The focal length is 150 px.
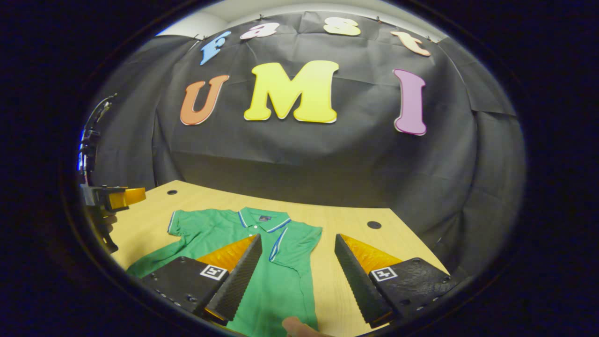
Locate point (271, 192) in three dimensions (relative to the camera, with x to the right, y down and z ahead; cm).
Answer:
(-11.8, 8.9, 59.4)

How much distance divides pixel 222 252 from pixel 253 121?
0.545m

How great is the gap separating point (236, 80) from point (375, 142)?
0.668 meters

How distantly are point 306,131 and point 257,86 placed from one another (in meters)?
0.316

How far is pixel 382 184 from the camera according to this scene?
51.7 cm

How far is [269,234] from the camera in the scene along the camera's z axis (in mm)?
370

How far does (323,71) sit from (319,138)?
32.2 cm

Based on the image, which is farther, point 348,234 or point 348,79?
point 348,79

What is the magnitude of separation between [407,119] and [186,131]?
3.211 feet

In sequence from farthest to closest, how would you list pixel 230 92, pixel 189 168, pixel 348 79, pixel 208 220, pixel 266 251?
pixel 189 168 → pixel 230 92 → pixel 348 79 → pixel 208 220 → pixel 266 251

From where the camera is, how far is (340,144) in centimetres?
49.2

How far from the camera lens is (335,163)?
1.694 feet

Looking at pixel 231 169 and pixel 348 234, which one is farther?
pixel 231 169

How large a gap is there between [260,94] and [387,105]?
49.3 cm

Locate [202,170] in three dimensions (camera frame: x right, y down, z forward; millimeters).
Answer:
(-461, -14, 598)

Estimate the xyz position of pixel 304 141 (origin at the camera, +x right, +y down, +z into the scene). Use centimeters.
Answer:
(1.3, -12.6, 51.3)

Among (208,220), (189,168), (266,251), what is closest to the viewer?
(266,251)

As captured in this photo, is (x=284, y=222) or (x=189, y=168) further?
(x=189, y=168)

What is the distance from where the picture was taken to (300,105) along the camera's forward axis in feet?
1.631

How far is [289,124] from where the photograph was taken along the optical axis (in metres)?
0.516

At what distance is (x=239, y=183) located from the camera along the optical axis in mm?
596

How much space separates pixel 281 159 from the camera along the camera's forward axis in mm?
539

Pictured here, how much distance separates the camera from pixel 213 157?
1.863 feet
